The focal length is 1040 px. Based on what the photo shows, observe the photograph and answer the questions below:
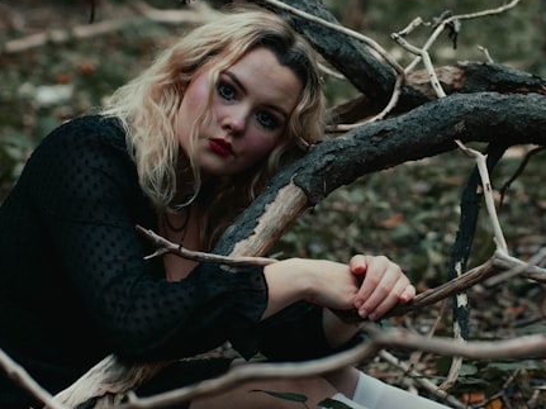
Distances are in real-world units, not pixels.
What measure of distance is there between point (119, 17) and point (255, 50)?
7539 millimetres

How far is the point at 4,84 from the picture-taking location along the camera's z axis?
7.14 meters

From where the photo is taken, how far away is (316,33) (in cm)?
263

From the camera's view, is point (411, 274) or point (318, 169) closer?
point (318, 169)

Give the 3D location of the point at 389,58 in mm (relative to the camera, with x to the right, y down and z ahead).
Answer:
(304, -380, 2682)

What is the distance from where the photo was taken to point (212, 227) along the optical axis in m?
2.55

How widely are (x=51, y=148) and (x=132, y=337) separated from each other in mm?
476

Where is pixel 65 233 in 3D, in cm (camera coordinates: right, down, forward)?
(-41, 6, 211)

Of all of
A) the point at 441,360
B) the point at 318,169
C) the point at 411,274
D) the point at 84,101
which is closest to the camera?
the point at 318,169

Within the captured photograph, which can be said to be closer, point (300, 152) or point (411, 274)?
point (300, 152)

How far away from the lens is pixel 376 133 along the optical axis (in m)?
2.39

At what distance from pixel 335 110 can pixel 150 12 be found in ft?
17.5

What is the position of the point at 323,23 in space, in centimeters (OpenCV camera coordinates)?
(13, -45, 258)

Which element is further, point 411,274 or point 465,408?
point 411,274

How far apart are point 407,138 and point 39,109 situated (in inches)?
177

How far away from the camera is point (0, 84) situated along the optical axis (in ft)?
23.4

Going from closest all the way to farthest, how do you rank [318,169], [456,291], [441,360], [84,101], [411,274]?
[456,291] → [318,169] → [441,360] → [411,274] → [84,101]

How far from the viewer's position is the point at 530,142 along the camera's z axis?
2.51 metres

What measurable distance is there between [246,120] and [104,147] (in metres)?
0.32

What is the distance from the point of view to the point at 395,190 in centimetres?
508

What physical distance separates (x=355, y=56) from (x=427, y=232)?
1.67m

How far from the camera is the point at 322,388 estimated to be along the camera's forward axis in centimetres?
225

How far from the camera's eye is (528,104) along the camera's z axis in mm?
2453
